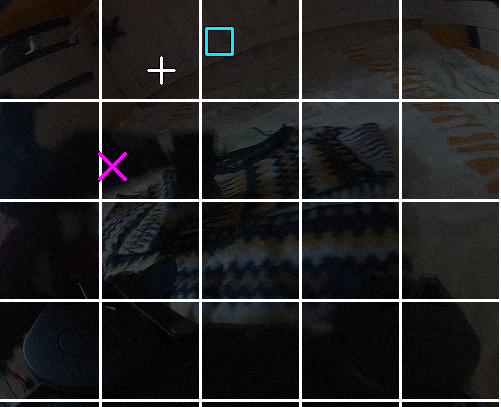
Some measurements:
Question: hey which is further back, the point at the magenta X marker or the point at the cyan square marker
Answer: the point at the cyan square marker

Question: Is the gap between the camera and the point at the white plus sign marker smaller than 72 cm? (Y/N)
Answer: N

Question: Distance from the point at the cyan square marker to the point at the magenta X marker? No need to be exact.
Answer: 118 cm

